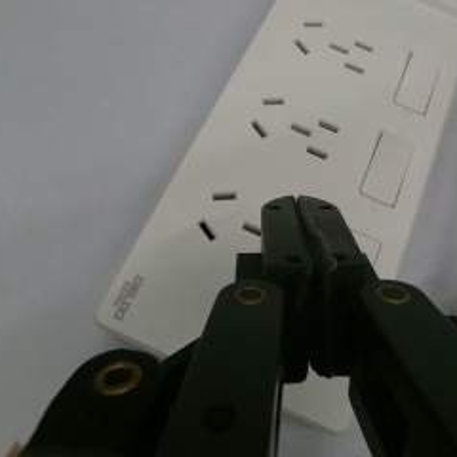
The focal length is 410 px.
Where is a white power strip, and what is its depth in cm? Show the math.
Pixel: (322, 128)
Edge pixels: (207, 116), (409, 231)
Apparent span = sqrt((409 - 207)^2 + (231 - 116)^2) = 232 px
True span ≈ 8.6 cm
Distance from the camera = focal length * true span / apparent span = 410 * 8.6 / 232 = 15.2 cm
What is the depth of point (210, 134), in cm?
15.3
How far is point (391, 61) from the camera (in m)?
0.172
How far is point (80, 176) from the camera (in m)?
0.169
